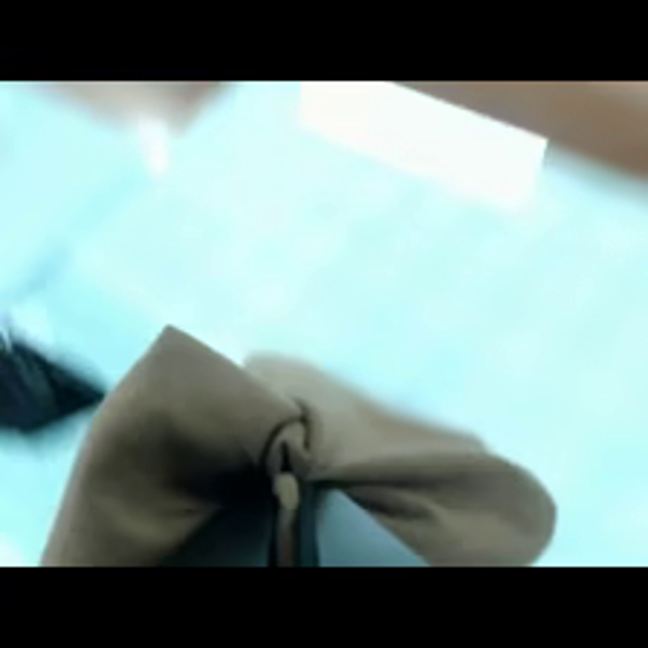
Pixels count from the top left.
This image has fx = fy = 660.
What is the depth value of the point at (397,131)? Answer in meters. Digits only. 0.707
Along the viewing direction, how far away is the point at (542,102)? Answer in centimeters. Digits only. 66.4
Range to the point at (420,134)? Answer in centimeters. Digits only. 69.5
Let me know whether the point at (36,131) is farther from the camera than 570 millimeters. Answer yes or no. yes
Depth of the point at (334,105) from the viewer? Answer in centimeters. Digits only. 75.0
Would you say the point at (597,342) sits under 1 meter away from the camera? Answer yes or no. yes
